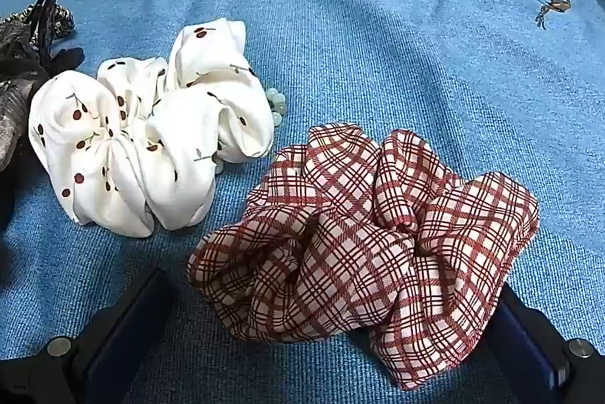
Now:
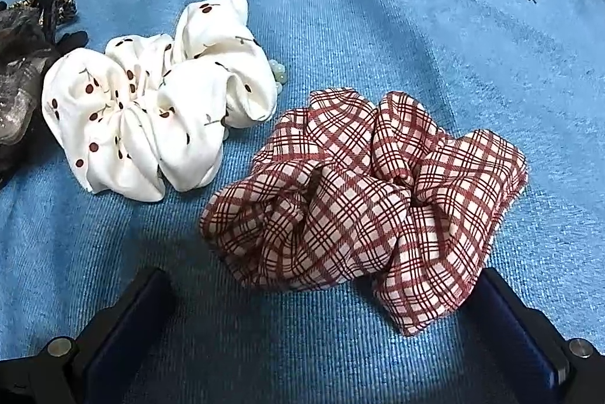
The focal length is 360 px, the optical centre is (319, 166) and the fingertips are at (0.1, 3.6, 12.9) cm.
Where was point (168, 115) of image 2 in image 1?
[156, 149]
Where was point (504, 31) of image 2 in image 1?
[514, 59]
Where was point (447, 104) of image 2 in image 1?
[455, 140]
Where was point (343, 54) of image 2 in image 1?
[347, 83]
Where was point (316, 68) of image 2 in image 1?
[318, 98]
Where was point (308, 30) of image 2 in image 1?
[311, 57]
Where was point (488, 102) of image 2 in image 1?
[498, 135]
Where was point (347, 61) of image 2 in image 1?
[351, 91]
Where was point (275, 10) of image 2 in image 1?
[278, 34]
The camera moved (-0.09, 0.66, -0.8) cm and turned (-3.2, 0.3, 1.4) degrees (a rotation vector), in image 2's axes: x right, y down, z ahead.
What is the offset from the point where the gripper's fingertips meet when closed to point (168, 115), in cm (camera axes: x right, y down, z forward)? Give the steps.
Match in image 1: (156, 149)
Lens distortion: too large to triangulate
Depth by eye: about 10.6 cm
Right of the camera: about -4.8 cm
Down from the camera: about -1.6 cm
From the fingertips = (right, down, depth) - fingertips = (-4.8, -1.6, 10.6) - (0.1, 3.6, 12.9) = (-4.9, -5.2, -2.3) cm
Between the fingers? no
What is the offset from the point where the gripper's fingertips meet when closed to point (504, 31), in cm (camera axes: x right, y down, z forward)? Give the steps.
Match in image 1: (514, 59)
Lens distortion: too large to triangulate
Depth by eye: about 19.0 cm
Right of the camera: about 11.4 cm
Down from the camera: about -8.3 cm
From the fingertips = (right, down, depth) - fingertips = (11.4, -8.3, 19.0) - (0.1, 3.6, 12.9) = (11.3, -11.9, 6.1) cm
Between the fingers? no
